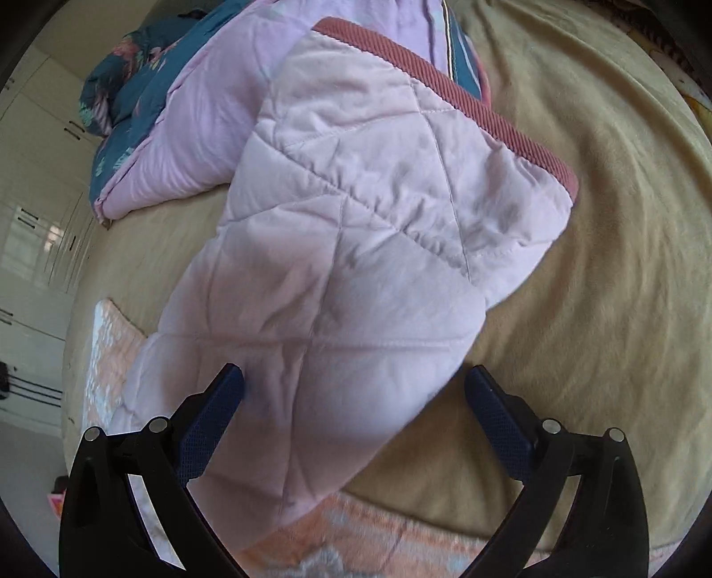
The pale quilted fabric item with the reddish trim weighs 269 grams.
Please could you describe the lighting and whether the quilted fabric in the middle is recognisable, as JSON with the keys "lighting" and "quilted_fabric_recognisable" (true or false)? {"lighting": "soft and somewhat dim", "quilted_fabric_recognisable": true}
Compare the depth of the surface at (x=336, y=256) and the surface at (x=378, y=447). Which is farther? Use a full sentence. Between the surface at (x=336, y=256) and the surface at (x=378, y=447), the greater distance from the camera belongs to the surface at (x=336, y=256).
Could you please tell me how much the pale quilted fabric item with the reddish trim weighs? The pale quilted fabric item weighs 269 grams.
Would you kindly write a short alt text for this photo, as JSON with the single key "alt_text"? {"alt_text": "A robot gripper's view of a pale pink quilted fabric item with a reddish trim lying on rumpled bedding"}
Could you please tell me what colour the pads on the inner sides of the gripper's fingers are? The pads on the gripper's fingers are dark blue.
